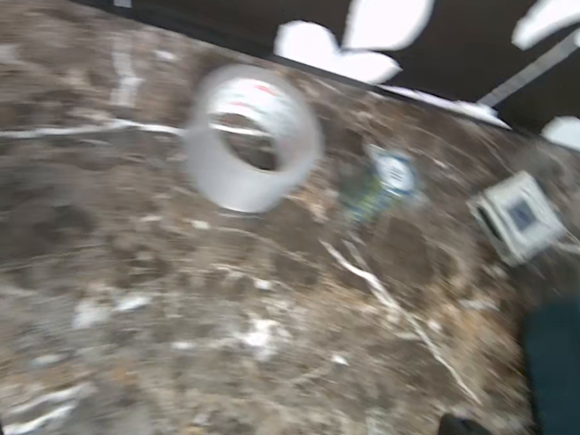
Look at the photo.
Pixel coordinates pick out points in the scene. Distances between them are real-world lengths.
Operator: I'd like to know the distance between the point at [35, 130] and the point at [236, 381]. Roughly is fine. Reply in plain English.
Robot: Estimated: 21 centimetres.
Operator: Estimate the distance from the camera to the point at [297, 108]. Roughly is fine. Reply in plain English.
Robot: I'd say 34 centimetres.
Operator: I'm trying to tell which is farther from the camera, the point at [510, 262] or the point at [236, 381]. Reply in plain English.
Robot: Probably the point at [510, 262].
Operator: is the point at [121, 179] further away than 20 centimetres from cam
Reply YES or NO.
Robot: YES
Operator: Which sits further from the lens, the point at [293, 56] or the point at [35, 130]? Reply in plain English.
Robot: the point at [293, 56]
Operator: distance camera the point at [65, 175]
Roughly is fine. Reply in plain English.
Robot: Looks like 28 centimetres.
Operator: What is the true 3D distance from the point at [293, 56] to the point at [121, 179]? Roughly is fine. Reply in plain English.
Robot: Somewhere around 25 centimetres.
